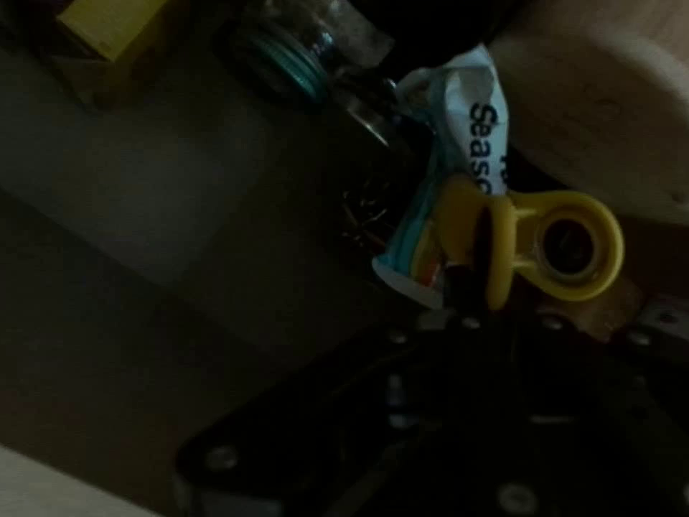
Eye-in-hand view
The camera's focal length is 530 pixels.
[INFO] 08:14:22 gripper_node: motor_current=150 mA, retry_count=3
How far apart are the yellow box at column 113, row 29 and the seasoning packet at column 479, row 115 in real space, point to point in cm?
17.9
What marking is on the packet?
Dark printed lettering
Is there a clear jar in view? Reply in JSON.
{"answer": "yes"}
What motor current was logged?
The logged motor current was 150 mA.
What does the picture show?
A dimly lit view past a dark gripper shows a yellow item with a ring-shaped end, a white and blue packet, a clear jar, a yellow box and a round wooden object.
